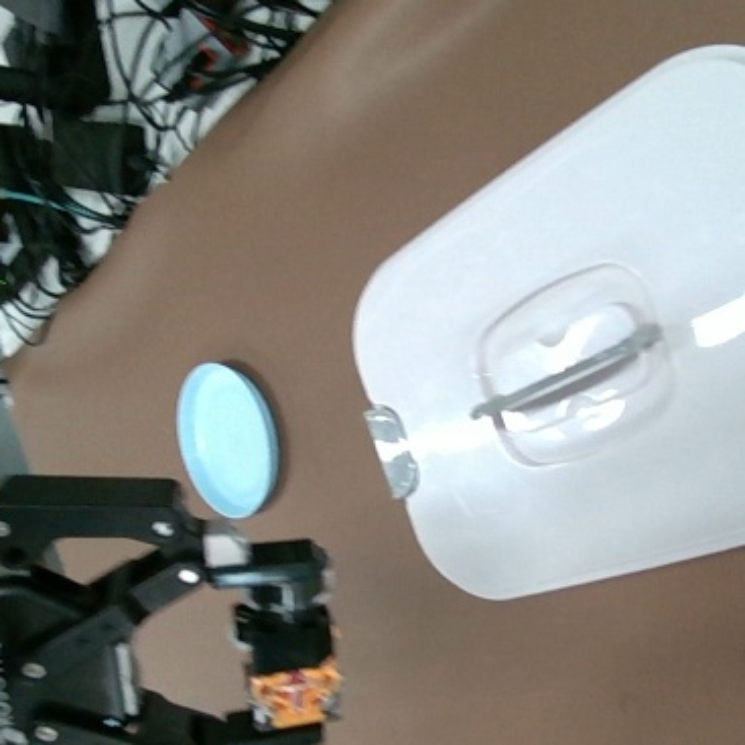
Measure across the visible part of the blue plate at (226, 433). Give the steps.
Physical size ≈ 17.9 cm
Opposite edges: (213, 364), (243, 515)
Apparent size = √((243 − 213)² + (515 − 364)²) = 154 px
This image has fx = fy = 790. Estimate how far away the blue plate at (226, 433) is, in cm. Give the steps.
Depth = focal length × physical size ÷ apparent size = 790 × 17.9 ÷ 154 = 91.8 cm
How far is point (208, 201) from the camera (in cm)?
87.1
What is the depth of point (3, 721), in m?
0.332
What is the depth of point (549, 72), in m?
0.579
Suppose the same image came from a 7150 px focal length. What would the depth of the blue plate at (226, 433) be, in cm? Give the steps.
Depth = focal length × physical size ÷ apparent size = 7150 × 17.9 ÷ 154 = 831.1 cm
